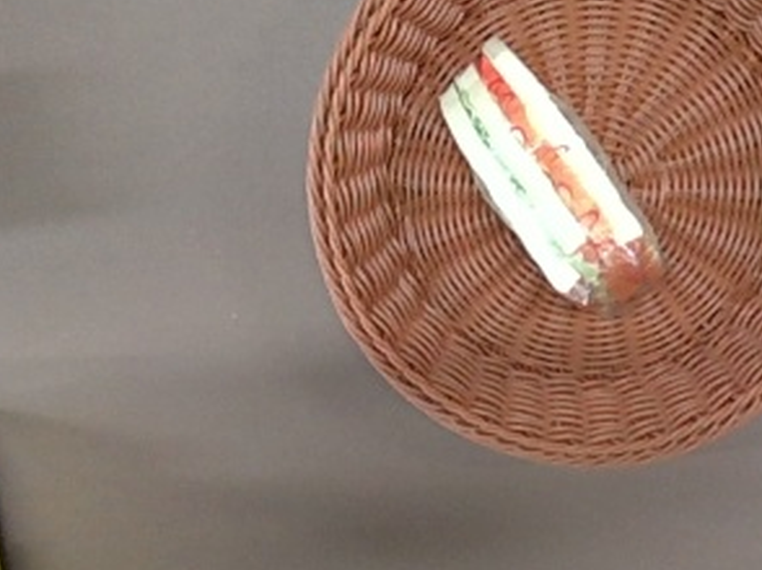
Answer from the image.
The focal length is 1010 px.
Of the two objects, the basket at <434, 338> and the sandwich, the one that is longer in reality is the basket.
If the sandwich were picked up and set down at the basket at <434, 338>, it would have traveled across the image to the left.
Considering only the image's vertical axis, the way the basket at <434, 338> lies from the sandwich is down.
